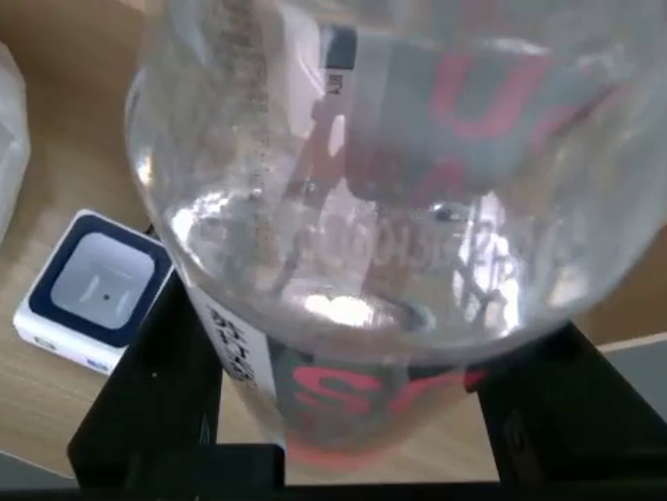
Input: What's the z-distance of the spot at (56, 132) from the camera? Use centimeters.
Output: Somewhere near 42.4 cm.
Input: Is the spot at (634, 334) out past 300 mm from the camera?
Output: Yes
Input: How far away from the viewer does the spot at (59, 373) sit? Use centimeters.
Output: I'd say 35.0 cm.
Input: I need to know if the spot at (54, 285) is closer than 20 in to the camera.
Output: Yes
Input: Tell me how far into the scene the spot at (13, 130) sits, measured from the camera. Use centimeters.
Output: Maybe 37.3 cm.
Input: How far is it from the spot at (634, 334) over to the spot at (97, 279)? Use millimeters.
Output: About 584 mm apart.
